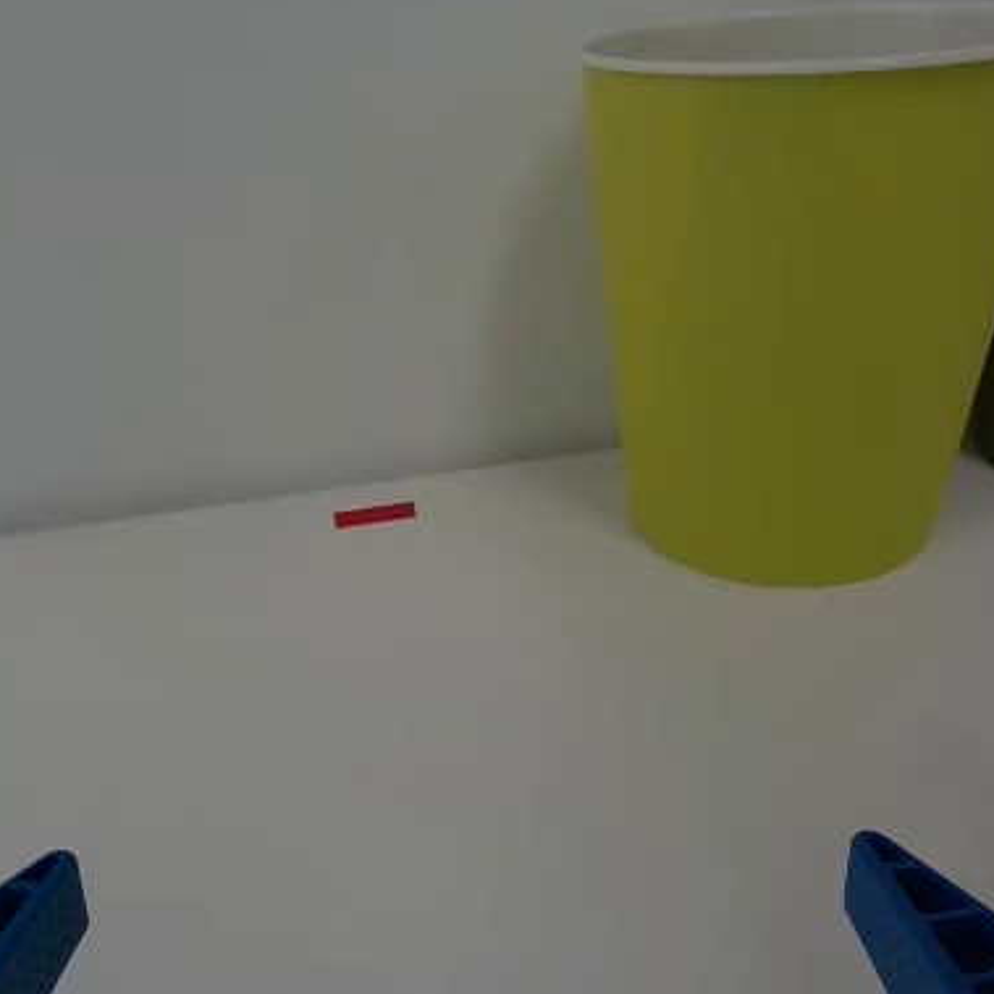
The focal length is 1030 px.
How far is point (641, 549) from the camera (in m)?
0.534
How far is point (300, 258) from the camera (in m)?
0.555
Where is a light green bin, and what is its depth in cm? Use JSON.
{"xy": [811, 289], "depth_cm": 40.4}
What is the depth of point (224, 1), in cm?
48.7
